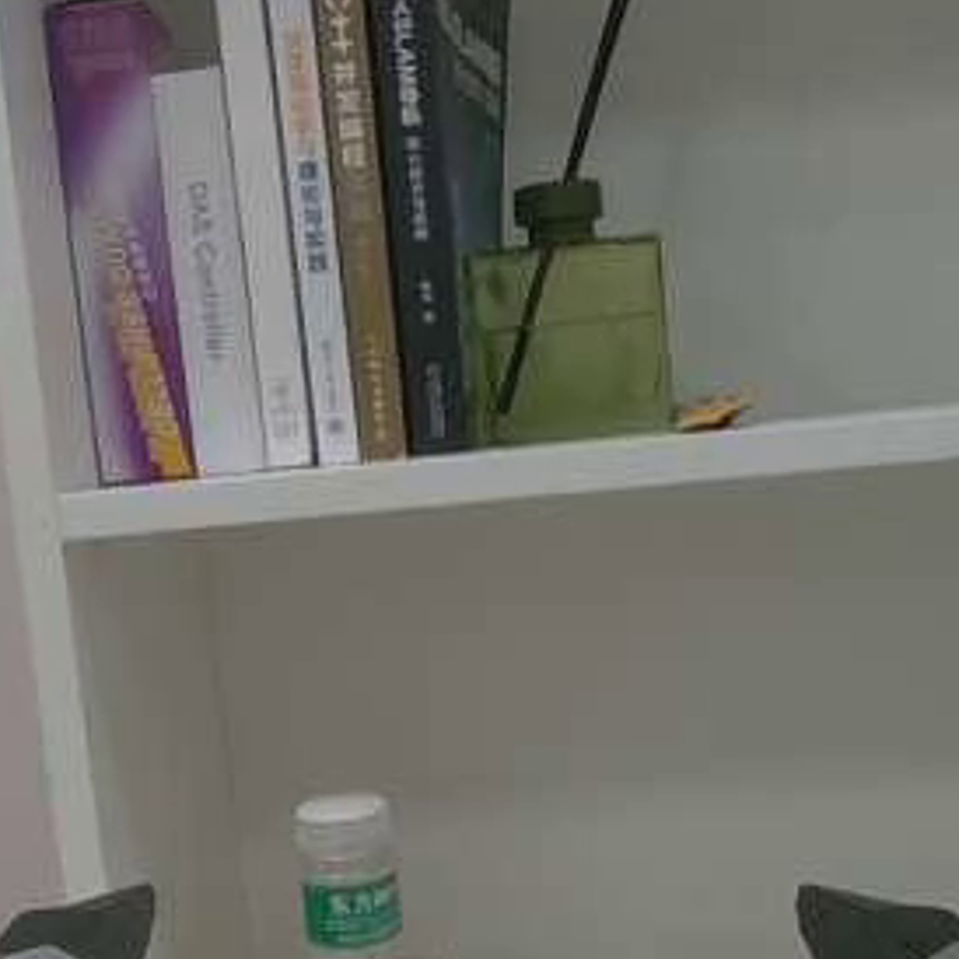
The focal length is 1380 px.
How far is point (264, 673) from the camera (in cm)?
79.1
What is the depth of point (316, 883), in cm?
57.7
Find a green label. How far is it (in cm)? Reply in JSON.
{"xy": [344, 911], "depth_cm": 57.2}
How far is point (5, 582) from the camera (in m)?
0.803
